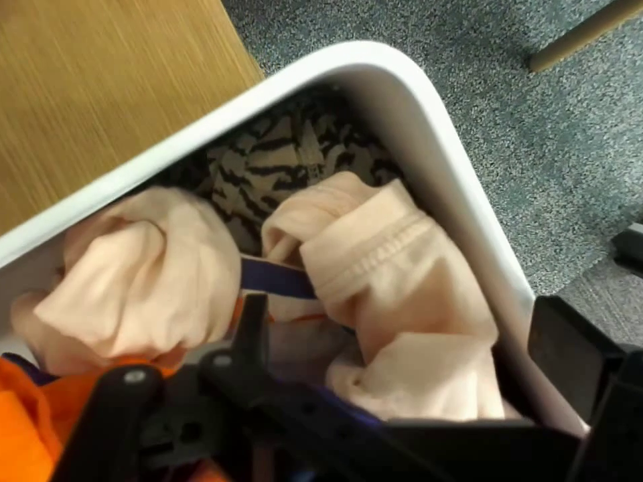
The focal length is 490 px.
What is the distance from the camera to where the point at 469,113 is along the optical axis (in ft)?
3.121

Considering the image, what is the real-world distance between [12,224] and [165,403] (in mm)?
243

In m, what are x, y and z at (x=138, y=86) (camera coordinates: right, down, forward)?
(-0.104, -0.088, 0.276)

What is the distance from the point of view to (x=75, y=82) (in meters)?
0.273

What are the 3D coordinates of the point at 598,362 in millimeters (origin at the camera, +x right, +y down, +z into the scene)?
(70, 31, 127)

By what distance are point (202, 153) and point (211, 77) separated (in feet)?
0.274

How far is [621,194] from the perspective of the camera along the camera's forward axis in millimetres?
1009

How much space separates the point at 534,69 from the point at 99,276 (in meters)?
0.958

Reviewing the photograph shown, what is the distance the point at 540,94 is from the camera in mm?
949

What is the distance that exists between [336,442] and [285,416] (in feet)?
0.036

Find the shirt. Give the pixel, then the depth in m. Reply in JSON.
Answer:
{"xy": [414, 302], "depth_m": 0.152}

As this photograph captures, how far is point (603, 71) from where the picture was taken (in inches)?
37.27

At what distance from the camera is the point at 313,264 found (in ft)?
0.523

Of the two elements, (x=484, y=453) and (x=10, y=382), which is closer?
(x=484, y=453)

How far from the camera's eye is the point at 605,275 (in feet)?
3.491

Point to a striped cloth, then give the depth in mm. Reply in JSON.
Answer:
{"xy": [273, 168], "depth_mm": 193}

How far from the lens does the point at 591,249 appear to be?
40.89 inches

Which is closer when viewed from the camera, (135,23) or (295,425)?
(295,425)

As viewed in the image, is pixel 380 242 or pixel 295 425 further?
pixel 380 242
